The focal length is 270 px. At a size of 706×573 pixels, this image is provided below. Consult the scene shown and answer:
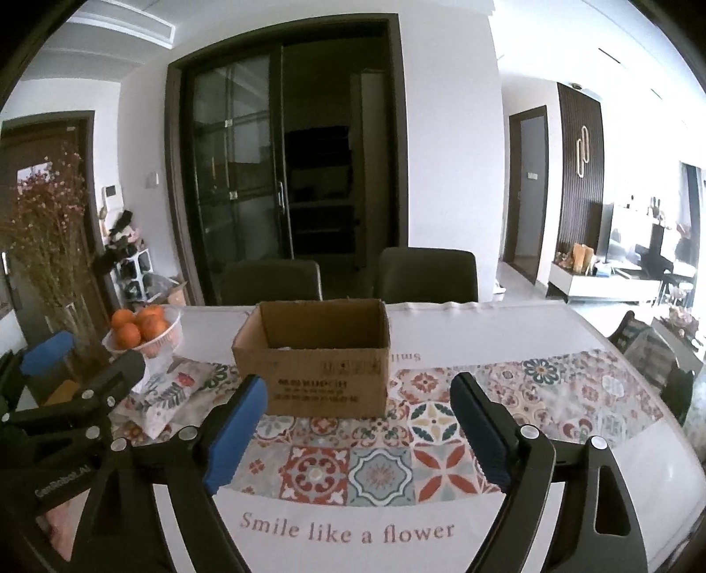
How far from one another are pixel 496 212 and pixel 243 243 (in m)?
1.62

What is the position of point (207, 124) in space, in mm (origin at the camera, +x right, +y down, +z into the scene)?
(-991, -1181, 1304)

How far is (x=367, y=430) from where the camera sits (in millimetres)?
401

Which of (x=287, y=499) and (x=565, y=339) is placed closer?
(x=287, y=499)

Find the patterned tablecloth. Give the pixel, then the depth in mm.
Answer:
(380, 467), 336 mm

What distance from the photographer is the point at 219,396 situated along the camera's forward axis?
464 mm

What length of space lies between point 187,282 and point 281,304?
162.7 centimetres

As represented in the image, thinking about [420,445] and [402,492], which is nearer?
[402,492]

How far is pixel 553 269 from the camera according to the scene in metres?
2.19

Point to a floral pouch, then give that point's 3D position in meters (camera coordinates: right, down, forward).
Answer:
(172, 392), at (-0.344, 0.167, 0.403)

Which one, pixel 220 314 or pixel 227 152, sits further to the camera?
pixel 227 152

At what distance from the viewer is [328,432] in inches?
15.75

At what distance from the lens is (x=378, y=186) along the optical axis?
63.00 inches

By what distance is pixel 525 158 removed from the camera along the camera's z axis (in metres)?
2.72

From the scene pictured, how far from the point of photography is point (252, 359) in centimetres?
36.8

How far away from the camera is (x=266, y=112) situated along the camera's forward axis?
1.29 metres

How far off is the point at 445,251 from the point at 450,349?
17.99 inches

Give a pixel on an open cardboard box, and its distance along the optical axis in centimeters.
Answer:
(318, 370), 37.1 centimeters

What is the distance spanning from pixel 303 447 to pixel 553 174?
10.065 feet

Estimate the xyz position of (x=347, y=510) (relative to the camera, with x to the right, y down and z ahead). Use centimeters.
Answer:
(-1.3, 26.6, 27.6)
